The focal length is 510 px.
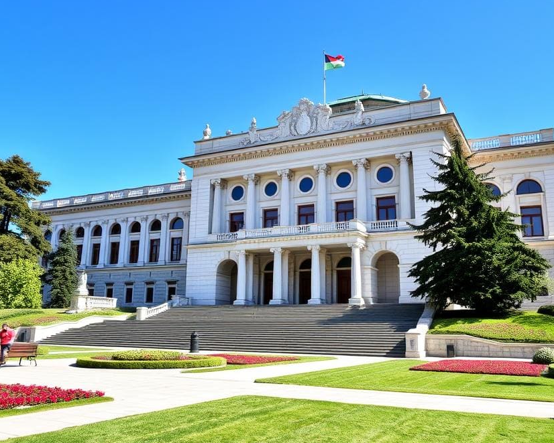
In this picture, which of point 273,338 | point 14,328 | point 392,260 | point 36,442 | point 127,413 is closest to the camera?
point 36,442

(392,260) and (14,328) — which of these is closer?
(14,328)

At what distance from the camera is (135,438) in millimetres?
7401

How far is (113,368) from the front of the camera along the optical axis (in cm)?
1859

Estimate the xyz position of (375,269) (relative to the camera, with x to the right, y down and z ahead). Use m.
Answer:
(7.95, 3.87, 40.92)

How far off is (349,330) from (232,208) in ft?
75.7

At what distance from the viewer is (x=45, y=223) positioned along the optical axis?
50.1 metres

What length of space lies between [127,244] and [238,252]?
2219cm

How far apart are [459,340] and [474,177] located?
1103 centimetres

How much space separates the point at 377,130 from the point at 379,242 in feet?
30.7

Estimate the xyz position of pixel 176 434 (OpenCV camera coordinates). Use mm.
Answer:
(-1519, 3208, 7722)

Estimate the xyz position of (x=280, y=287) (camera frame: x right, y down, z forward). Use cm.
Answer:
(24, 528, 4105)

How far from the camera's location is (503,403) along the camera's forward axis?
10534 millimetres

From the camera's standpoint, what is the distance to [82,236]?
63992 mm

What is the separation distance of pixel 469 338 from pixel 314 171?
24297 millimetres

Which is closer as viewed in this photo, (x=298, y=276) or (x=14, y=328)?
(x=14, y=328)

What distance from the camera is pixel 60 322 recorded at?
36.4 m

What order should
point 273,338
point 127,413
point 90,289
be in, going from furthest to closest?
point 90,289 → point 273,338 → point 127,413

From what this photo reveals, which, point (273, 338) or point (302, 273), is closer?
point (273, 338)

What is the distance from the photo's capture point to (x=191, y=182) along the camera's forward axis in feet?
183

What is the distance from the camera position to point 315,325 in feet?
103

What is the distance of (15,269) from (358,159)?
30.2m

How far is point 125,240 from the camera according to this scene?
60.3 m
